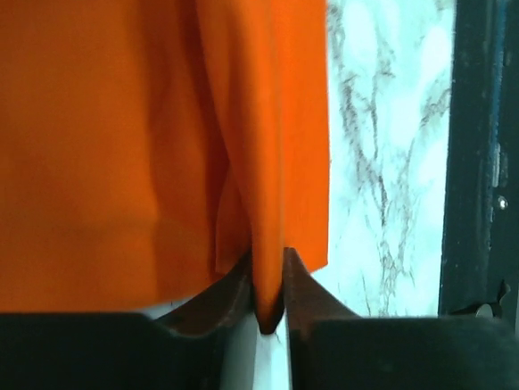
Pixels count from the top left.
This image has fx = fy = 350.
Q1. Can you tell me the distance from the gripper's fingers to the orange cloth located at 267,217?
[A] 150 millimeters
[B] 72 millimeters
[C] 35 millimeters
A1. C

